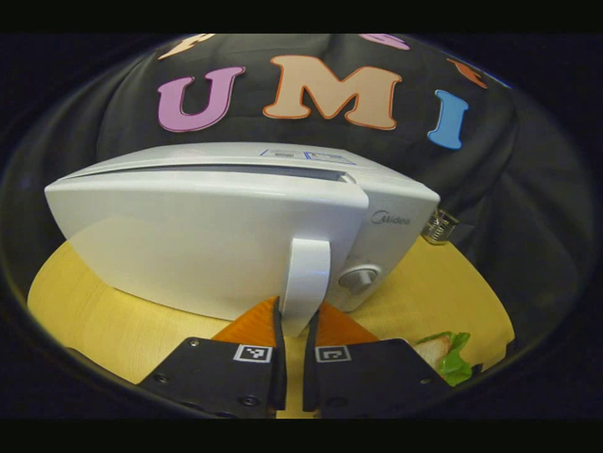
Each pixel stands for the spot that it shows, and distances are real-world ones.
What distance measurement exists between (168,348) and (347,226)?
10.77 inches

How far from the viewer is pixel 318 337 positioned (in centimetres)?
8.8

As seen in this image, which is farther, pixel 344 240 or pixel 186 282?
pixel 186 282

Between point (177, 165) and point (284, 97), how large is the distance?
45.0 cm

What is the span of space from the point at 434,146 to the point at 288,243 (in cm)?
68.7

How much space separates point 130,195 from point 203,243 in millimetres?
70

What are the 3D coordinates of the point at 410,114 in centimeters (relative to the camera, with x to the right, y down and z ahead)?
(33.7, -39.1, 45.7)

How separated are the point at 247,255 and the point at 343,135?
20.68 inches

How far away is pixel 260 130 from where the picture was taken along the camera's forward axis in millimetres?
498

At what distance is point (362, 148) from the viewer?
1.777 feet

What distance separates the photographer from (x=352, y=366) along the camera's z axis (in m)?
0.061

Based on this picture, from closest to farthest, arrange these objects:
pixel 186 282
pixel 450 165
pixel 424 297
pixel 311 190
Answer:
pixel 311 190 → pixel 186 282 → pixel 424 297 → pixel 450 165

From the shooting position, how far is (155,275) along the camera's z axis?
166 millimetres

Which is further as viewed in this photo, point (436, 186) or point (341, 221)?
point (436, 186)

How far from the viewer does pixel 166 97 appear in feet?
1.299

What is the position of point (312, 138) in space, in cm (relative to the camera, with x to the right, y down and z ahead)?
(3.3, -28.3, 52.2)

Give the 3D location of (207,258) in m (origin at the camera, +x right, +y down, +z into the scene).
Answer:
(-0.073, 0.028, 0.142)

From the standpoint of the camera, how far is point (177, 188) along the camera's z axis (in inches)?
4.04

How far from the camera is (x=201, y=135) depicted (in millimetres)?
493

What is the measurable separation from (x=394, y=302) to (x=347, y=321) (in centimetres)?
26.9

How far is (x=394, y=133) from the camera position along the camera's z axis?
504 millimetres

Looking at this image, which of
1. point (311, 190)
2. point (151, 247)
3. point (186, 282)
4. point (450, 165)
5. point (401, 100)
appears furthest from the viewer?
point (450, 165)

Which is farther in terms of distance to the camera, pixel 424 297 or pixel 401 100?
pixel 401 100
